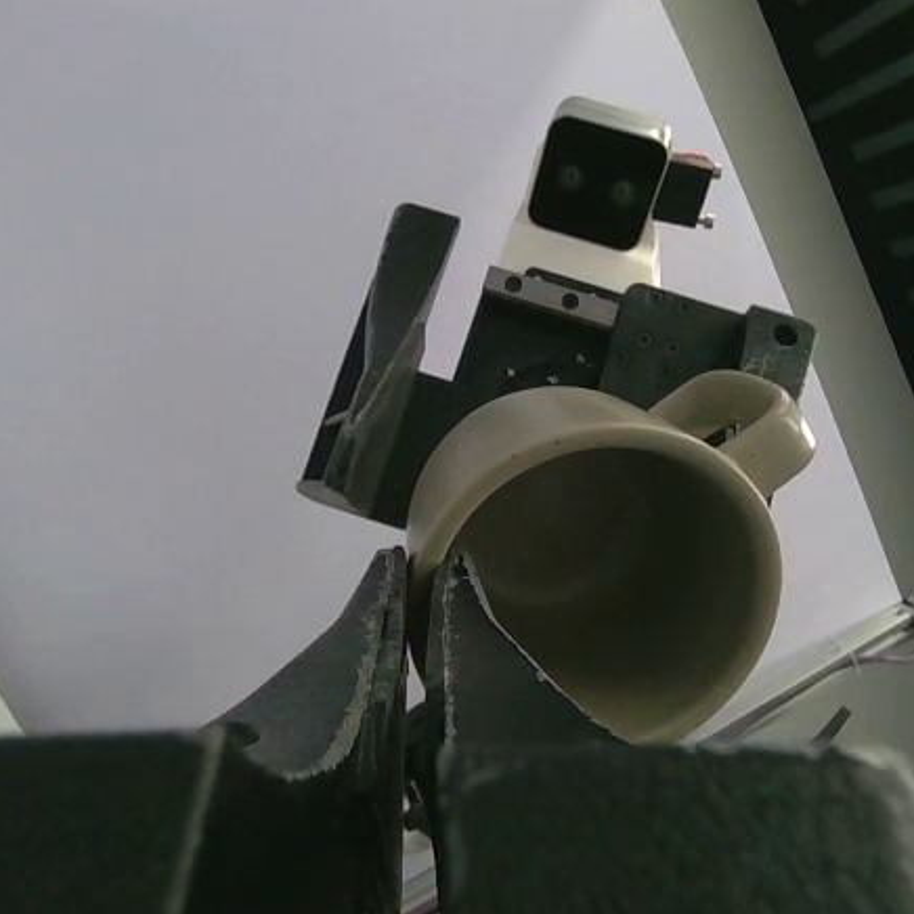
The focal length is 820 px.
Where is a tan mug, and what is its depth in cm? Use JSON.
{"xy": [617, 533], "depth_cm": 18.3}
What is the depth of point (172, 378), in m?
0.833
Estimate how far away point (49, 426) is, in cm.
81.5
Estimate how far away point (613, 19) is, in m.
0.868
